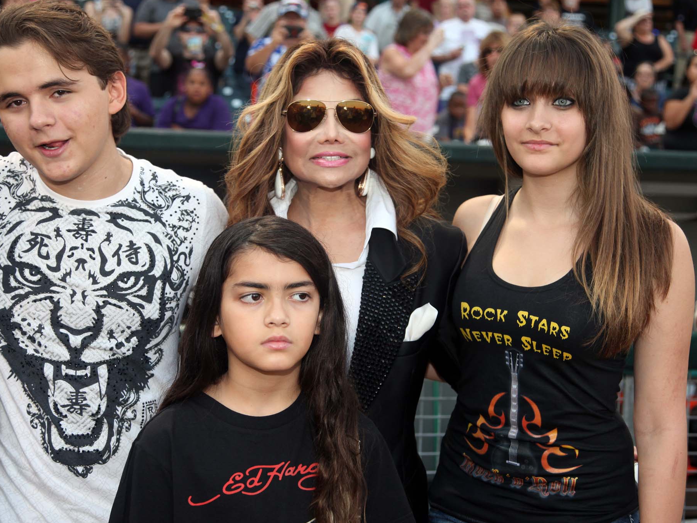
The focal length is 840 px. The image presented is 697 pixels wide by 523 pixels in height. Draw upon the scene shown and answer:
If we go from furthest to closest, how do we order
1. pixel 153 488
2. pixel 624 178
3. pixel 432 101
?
pixel 432 101, pixel 624 178, pixel 153 488

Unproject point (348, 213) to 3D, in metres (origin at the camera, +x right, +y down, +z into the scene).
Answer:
(0.00, -0.17, 2.89)

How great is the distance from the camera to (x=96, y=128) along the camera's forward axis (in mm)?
2481

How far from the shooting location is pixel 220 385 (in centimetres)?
230

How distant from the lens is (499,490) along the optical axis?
238 cm

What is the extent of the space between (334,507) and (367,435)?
0.78 feet

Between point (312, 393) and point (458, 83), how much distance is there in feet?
26.4

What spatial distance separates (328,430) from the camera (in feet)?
7.31

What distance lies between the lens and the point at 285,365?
2.18m

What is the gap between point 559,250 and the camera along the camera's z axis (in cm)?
247

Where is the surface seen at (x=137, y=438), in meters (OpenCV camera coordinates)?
(-0.54, 0.45, 2.14)

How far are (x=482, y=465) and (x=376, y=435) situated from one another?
1.17 feet

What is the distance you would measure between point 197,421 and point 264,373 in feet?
0.71

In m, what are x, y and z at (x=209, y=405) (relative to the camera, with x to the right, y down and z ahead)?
(-0.37, 0.38, 2.22)

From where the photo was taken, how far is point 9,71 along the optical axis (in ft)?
7.85

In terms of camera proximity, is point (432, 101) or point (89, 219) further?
point (432, 101)

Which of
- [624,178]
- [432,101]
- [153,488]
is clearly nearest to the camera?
[153,488]

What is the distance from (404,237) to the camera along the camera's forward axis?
2.76 metres

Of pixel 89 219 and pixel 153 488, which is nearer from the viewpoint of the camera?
pixel 153 488

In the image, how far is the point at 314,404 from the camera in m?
2.28

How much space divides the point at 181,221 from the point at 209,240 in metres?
0.11

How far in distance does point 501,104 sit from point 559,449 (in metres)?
1.04

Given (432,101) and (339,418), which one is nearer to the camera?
(339,418)
